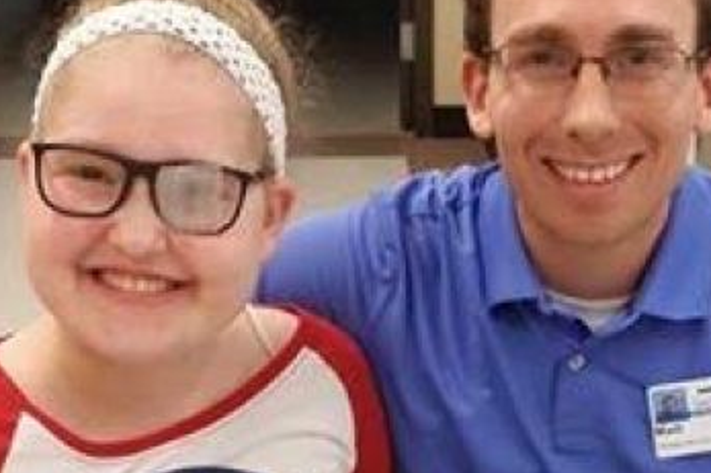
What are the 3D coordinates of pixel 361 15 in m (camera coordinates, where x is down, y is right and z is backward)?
(-1.17, 0.03, -8.70)

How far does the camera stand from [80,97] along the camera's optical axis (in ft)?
3.74

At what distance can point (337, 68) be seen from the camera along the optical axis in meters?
7.32

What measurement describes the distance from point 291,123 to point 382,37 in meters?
6.80

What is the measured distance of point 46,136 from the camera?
1.14 meters

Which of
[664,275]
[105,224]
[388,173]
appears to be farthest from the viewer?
[388,173]

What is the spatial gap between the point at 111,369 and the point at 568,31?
421mm

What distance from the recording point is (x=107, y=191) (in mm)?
1126

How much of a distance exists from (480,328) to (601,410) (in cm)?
12

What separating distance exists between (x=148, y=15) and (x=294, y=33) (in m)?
0.29

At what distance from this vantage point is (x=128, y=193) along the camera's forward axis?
1120 mm

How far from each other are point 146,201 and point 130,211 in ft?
0.04

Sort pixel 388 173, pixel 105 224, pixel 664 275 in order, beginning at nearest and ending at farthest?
1. pixel 105 224
2. pixel 664 275
3. pixel 388 173

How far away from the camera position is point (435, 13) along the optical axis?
5.80 metres

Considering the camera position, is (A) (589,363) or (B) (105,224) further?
(A) (589,363)

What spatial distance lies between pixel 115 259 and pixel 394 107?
539 cm

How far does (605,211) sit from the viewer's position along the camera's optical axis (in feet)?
4.17

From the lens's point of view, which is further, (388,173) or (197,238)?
(388,173)

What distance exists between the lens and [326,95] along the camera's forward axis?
6.74 metres

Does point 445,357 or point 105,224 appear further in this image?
point 445,357

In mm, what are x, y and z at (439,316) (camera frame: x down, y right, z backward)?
(66, 69, -1356)

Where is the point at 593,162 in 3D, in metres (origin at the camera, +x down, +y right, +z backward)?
(-0.06, 0.18, -1.24)

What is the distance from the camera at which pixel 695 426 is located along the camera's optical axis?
4.26 ft
